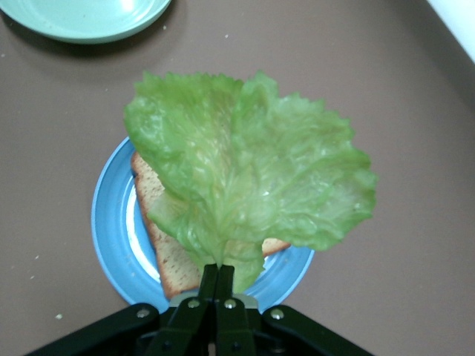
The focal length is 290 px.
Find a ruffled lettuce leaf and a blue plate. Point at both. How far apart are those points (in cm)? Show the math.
Ruffled lettuce leaf: at (254, 165), depth ≈ 14.4 cm
Blue plate: at (124, 248), depth ≈ 23.9 cm
Gap across the image ≈ 12.3 cm
Depth gap = 23.9 − 14.4 = 9.5 cm
Straight-line distance = √(gap across the image² + depth gap²) = √(12.3² + 9.5²) = 15.5 cm
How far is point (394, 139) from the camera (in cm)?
32.1
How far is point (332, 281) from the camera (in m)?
0.269
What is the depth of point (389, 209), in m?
0.296
